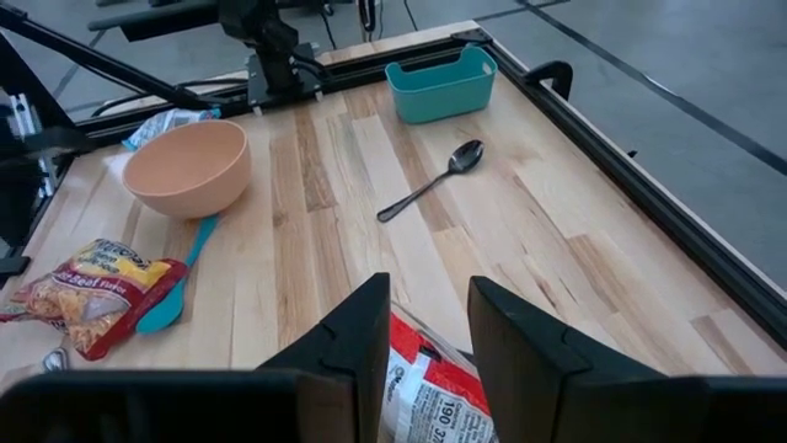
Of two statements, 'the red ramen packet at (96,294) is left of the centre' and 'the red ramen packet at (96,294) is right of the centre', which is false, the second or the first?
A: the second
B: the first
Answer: A
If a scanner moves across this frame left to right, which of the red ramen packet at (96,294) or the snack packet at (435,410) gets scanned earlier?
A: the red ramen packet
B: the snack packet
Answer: A
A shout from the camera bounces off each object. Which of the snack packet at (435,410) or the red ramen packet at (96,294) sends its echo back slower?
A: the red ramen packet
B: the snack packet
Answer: A
